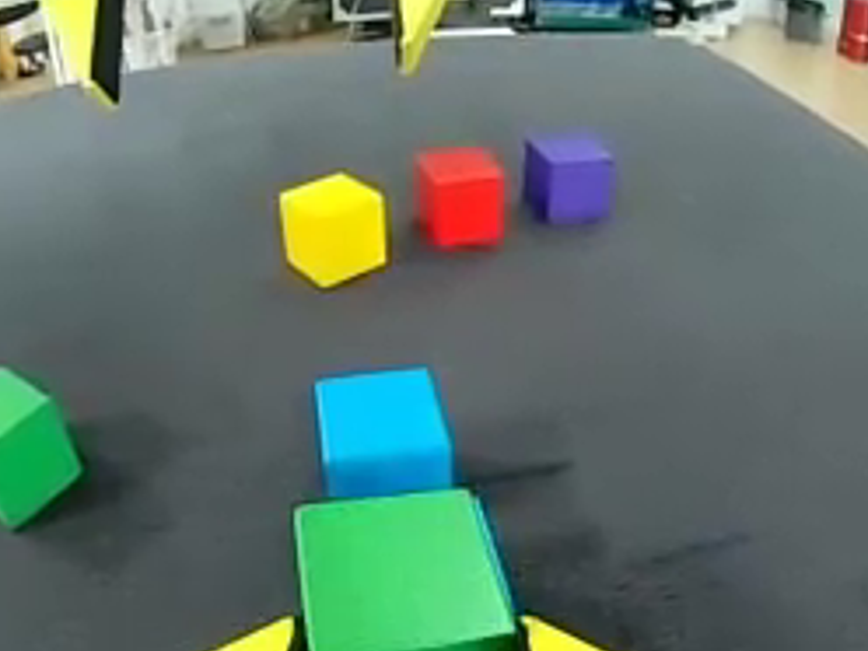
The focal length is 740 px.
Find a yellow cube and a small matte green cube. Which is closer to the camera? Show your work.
Yellow cube: pixel (334, 229), depth ~ 27.5 cm
Small matte green cube: pixel (404, 607), depth ~ 10.0 cm
Comparison: 10.0 < 27.5
Closer: small matte green cube
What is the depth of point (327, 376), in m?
0.238
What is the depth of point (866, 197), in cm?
34.5
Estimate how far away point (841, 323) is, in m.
0.254
